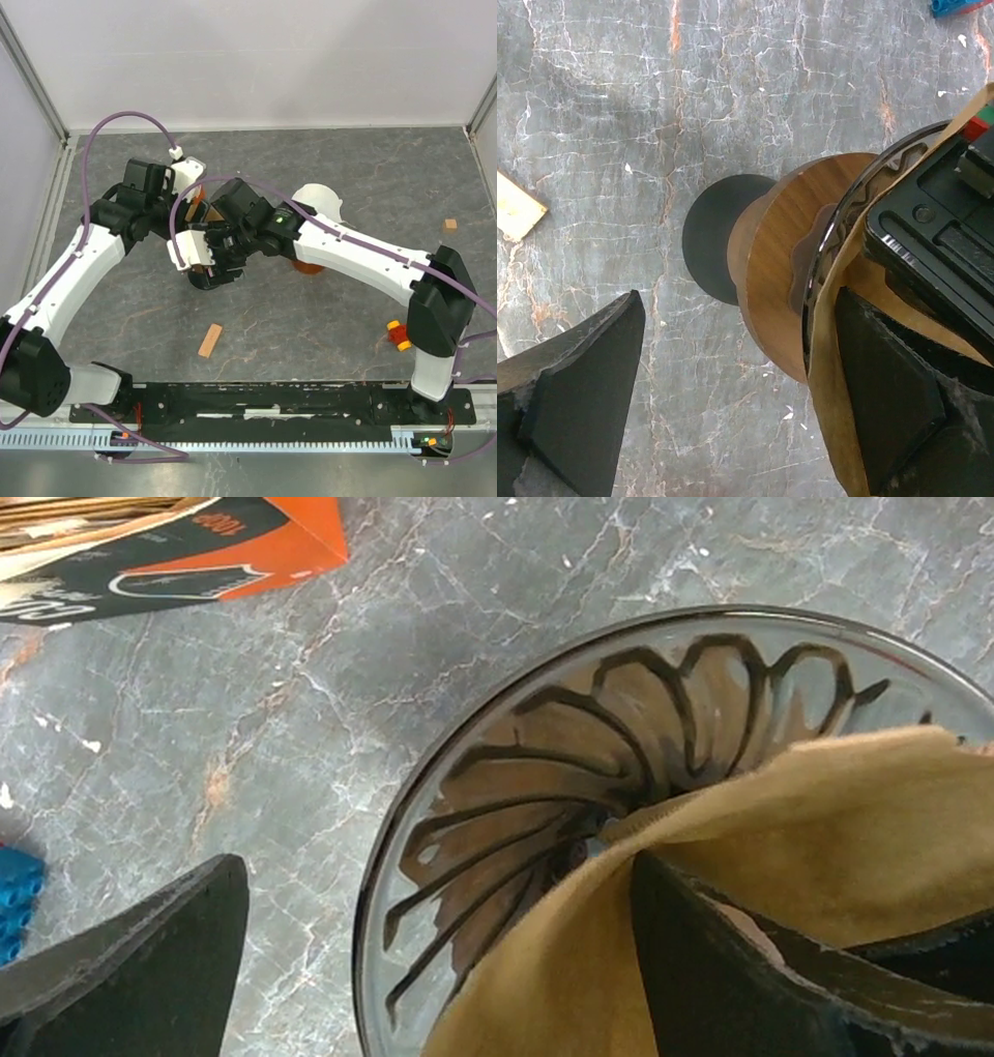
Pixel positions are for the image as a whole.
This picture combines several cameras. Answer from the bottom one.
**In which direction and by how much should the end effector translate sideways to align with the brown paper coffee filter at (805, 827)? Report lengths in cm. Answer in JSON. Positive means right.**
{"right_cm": 6.2}

